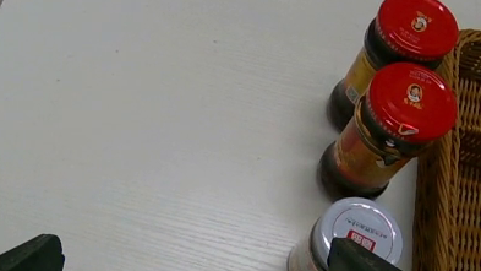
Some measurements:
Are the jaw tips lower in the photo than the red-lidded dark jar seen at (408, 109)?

yes

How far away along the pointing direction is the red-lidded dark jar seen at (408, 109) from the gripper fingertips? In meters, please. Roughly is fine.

0.18 m

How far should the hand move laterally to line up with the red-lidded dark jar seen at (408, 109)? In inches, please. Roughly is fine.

right: 6 in

